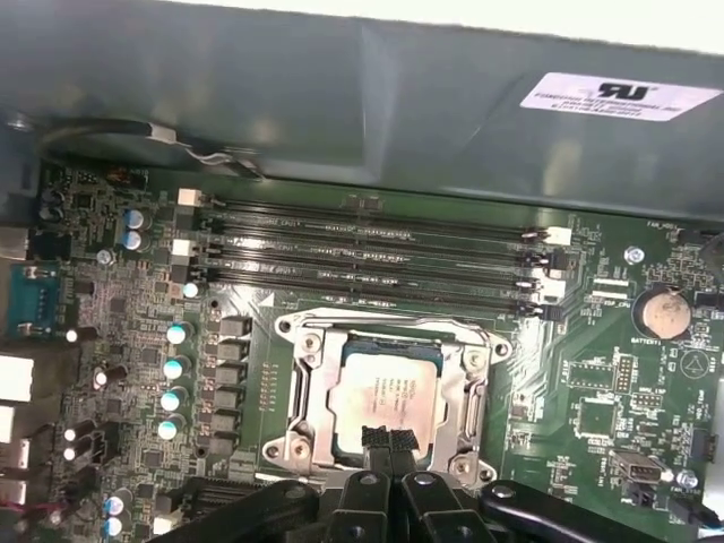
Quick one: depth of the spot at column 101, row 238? Around 198mm.
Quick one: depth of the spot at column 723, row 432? Around 196mm.
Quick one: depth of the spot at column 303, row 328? Around 192mm.
